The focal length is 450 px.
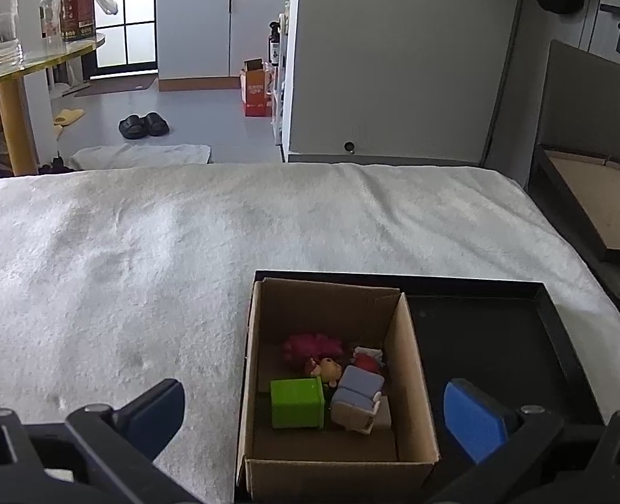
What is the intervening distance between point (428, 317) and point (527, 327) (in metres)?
0.142

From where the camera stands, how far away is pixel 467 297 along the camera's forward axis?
563 mm

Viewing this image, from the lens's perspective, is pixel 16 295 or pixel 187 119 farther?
pixel 187 119

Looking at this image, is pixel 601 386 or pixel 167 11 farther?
pixel 167 11

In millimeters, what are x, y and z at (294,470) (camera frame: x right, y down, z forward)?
(-11, 152, 281)

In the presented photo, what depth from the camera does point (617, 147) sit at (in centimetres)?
92.9

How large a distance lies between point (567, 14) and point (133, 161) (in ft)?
5.785

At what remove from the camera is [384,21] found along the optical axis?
1.482m

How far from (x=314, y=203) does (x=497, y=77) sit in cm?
135.1

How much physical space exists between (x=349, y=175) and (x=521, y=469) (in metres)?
0.795

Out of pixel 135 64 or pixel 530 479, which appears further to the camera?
pixel 135 64

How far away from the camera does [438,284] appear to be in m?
0.550

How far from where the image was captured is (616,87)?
0.875m

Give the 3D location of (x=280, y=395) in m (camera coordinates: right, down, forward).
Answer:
(-0.026, 0.124, 0.370)

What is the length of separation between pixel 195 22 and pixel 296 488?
106.72 inches

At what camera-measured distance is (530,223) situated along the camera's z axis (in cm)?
73.3

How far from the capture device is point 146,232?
2.181ft

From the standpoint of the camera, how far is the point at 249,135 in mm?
2083

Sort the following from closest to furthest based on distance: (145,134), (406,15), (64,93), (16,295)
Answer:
(16,295), (406,15), (145,134), (64,93)

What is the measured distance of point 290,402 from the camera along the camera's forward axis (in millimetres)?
365

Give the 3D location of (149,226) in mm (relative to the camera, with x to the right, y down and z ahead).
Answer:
(-256, -43, 675)

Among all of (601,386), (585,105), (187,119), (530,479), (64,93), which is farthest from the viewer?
(64,93)

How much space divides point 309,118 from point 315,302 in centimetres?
139.1
